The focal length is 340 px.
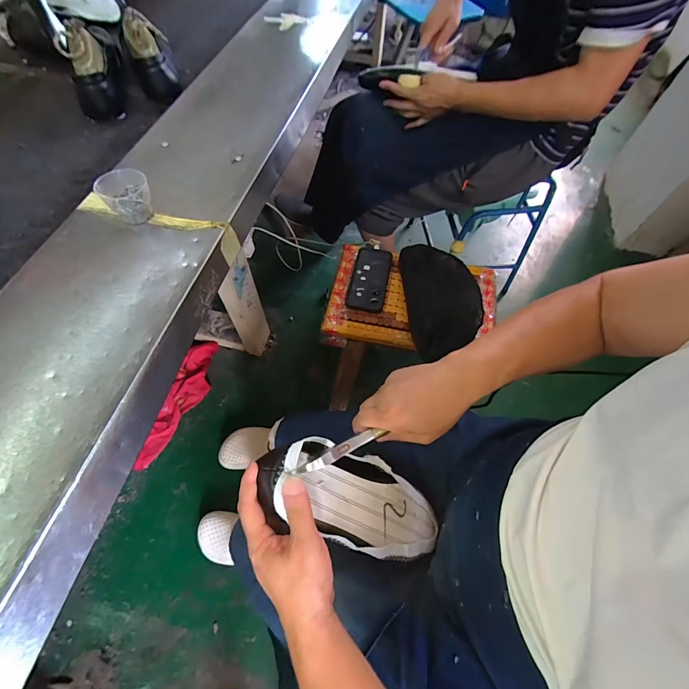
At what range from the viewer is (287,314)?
50.14 inches

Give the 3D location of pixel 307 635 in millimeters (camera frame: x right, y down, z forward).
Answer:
(-31, 240, 282)

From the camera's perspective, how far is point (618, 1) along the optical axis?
0.575 metres

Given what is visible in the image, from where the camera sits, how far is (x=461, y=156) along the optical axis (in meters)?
0.820

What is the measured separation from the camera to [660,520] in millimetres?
231

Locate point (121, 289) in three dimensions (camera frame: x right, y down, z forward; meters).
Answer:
(-0.281, -0.069, 0.432)

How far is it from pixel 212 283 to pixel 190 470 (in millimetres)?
752

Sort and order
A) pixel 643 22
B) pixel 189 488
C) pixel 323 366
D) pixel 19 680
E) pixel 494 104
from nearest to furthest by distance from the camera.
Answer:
pixel 19 680, pixel 643 22, pixel 494 104, pixel 189 488, pixel 323 366

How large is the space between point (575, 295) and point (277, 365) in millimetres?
920

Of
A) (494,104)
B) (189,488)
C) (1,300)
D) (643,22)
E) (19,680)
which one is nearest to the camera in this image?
(19,680)

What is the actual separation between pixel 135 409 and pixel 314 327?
87.4 centimetres

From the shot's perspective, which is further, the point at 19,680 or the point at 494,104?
the point at 494,104

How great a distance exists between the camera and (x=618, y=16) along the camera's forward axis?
584 millimetres

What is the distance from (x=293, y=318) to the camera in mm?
1265

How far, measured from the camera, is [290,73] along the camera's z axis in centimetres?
72.6

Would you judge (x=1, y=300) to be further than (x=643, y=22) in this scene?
No

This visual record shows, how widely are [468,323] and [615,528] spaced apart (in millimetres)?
450

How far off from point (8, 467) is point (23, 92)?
0.798 metres

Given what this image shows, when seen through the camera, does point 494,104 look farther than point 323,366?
No

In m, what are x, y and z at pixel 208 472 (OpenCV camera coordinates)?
(-0.404, 0.381, 1.017)

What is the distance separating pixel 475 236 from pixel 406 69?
0.855 m

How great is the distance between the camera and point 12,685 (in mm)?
285

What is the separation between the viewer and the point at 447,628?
1.190 ft
